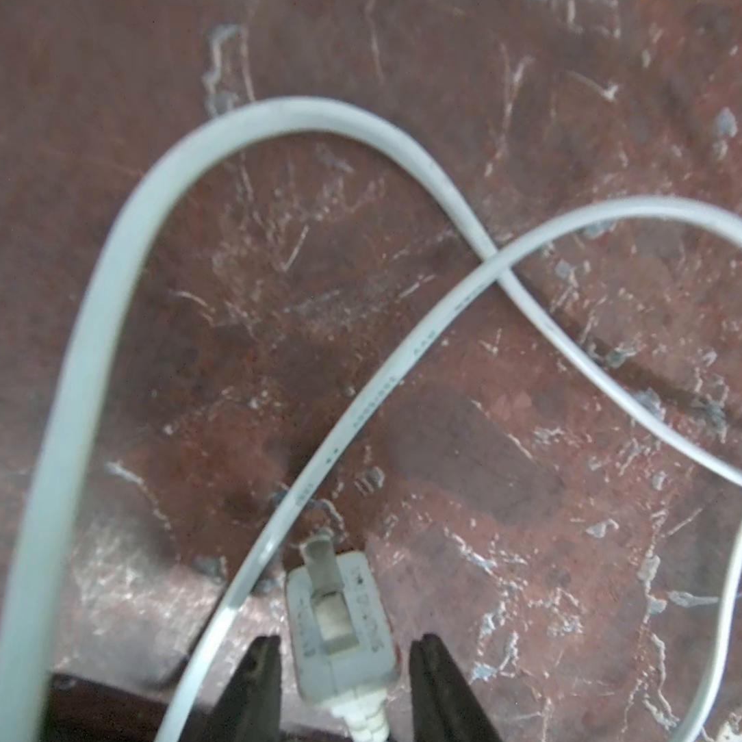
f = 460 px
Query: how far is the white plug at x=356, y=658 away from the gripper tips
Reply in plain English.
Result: Straight-line range from the fingertips to the white plug at x=356, y=658: 15 millimetres.
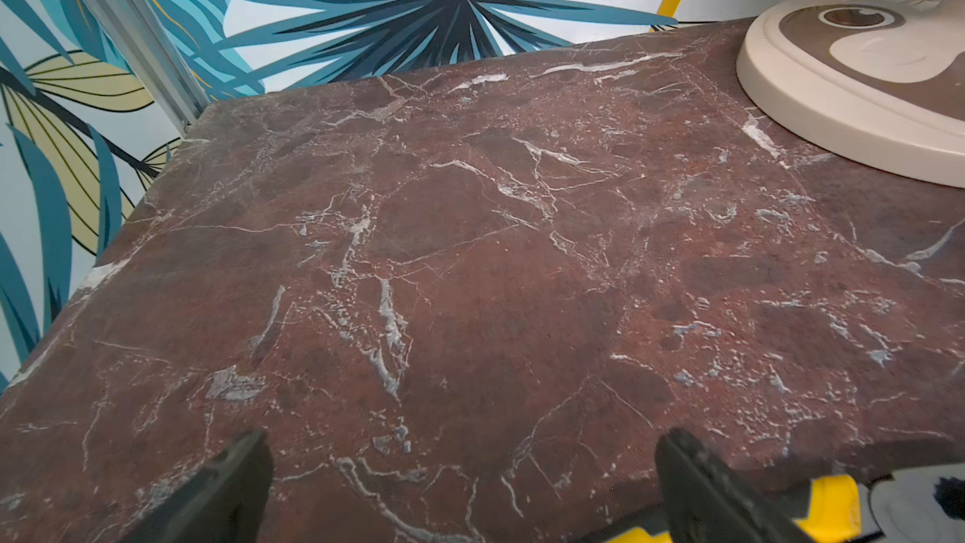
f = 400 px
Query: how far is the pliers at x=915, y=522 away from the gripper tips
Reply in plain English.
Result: Straight-line range from the fingertips to the pliers at x=915, y=522: 150 millimetres.
